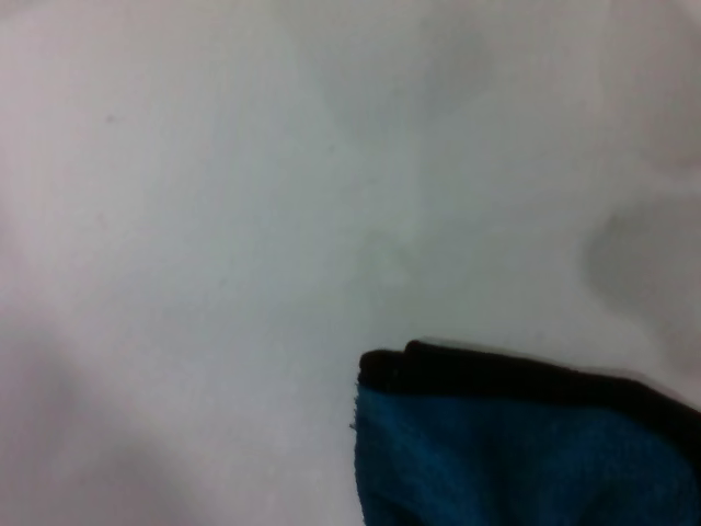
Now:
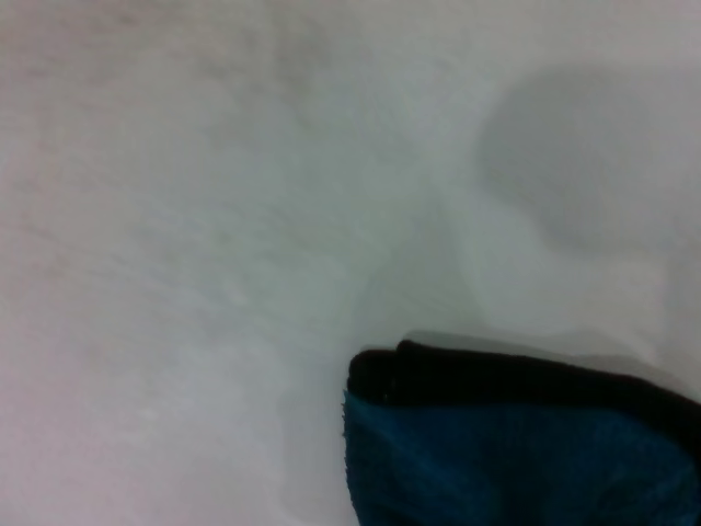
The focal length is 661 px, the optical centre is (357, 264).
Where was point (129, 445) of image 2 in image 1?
out of view
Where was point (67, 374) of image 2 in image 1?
out of view
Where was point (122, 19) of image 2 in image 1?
out of view
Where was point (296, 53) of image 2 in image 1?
out of view
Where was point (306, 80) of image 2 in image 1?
out of view
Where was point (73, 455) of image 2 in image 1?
out of view
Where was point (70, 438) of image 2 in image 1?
out of view
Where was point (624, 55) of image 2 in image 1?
out of view
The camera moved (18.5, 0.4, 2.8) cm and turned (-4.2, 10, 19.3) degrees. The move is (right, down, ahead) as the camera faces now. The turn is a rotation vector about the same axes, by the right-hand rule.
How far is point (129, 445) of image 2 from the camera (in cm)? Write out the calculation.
Match in image 1: out of view, so can't triangulate
Depth by eye: about 18.9 cm
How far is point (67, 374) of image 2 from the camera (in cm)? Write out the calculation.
Match in image 1: out of view, so can't triangulate
Depth by eye: about 18.9 cm
